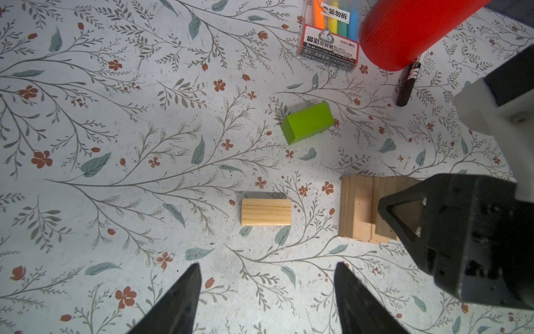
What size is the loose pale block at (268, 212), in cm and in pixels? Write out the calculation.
Physical size ~ 6.0 cm
Edge pixels: (241, 212), (291, 212)
Size in pixels = 291 - 241 = 50 px
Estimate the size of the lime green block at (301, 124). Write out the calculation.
Physical size ~ 6.8 cm
Edge pixels: (283, 132), (331, 112)
Size in pixels = sqrt((331 - 283)**2 + (132 - 112)**2) = 52 px
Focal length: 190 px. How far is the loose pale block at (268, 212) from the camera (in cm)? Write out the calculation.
Depth = focal length * physical size / size in pixels = 190 * 6.0 / 50 = 22.8 cm
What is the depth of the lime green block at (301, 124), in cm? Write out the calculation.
Depth = focal length * physical size / size in pixels = 190 * 6.8 / 52 = 24.8 cm
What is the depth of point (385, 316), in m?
0.06
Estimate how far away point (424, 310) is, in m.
0.25
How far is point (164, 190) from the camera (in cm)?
21.9
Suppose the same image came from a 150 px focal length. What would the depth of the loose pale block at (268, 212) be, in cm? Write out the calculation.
Depth = focal length * physical size / size in pixels = 150 * 6.0 / 50 = 18.0 cm
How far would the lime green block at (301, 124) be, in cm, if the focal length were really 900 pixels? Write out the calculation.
Depth = focal length * physical size / size in pixels = 900 * 6.8 / 52 = 117.7 cm
